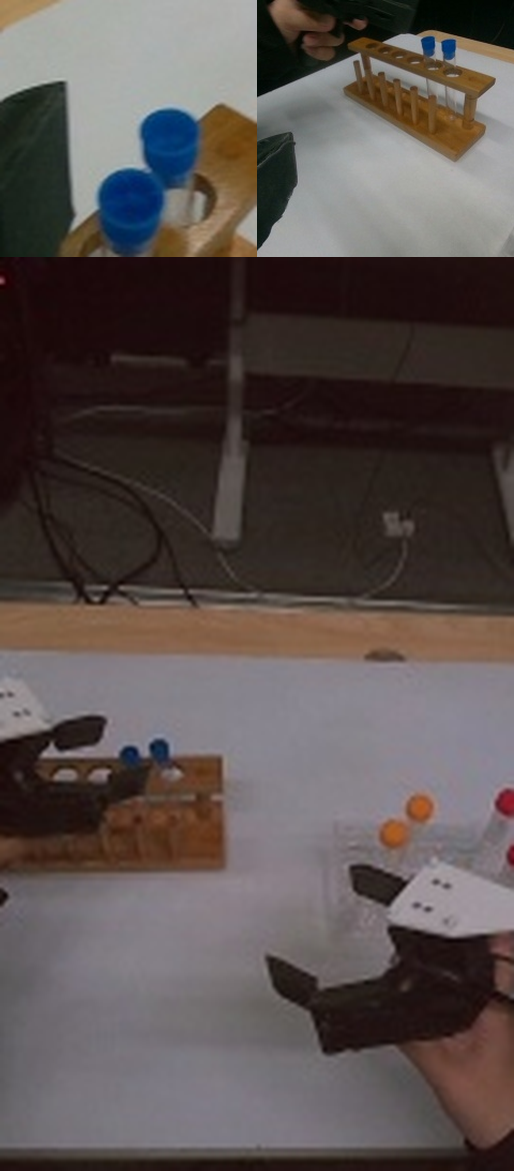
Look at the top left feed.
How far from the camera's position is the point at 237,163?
0.19 m

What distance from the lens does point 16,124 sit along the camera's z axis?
0.09 meters

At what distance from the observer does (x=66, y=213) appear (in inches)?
4.06

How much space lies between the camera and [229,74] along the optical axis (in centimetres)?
35.9

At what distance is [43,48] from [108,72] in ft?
0.16

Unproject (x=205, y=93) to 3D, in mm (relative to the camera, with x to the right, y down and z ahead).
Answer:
(48, -22, 347)

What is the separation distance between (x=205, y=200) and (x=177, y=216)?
0.02m

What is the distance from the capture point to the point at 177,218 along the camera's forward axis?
0.17 metres

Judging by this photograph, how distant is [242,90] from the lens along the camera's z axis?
34.8cm

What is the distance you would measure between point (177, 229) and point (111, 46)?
22.4 cm

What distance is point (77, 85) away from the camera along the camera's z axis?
35.2 centimetres

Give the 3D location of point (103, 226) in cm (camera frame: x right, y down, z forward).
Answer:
(-0.6, 2.3, 13.8)

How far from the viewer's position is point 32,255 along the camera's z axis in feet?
0.28

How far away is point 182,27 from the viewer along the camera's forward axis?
1.298ft

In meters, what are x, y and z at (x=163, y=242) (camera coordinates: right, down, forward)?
(0.011, 0.034, 0.171)
